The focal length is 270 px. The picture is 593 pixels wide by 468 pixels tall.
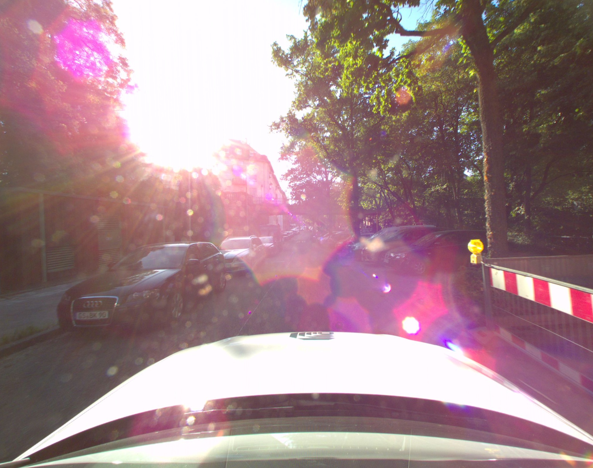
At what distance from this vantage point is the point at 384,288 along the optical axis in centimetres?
712

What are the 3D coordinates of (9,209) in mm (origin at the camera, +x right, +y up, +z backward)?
(-8026, 677, -7938)

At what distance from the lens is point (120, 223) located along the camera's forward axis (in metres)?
12.2

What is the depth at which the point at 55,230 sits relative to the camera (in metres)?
9.00

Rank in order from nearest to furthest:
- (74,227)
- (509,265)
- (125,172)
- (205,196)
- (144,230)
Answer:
(509,265) → (74,227) → (144,230) → (205,196) → (125,172)

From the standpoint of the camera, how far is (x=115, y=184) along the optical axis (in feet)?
80.8

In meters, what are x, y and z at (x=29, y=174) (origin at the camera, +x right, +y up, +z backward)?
(-14.60, 3.22, -15.43)

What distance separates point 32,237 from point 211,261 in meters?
5.78

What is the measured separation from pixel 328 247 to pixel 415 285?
68.9 ft

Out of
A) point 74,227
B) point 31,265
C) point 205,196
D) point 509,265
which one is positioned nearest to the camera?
point 509,265

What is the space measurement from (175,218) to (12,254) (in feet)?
37.5

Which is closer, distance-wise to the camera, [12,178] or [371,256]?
[371,256]

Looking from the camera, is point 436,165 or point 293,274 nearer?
point 293,274

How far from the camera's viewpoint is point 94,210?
10639mm

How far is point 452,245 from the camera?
8.86 m

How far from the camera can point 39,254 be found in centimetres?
847

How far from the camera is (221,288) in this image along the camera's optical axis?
7495mm

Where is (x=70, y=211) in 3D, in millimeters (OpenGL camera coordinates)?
(-7656, 767, -9531)

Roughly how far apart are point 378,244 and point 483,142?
722 centimetres

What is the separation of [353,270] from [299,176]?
19.7 meters

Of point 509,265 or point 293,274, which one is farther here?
point 293,274

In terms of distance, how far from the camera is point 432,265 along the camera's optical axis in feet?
29.1

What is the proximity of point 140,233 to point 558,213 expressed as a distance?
2025 centimetres
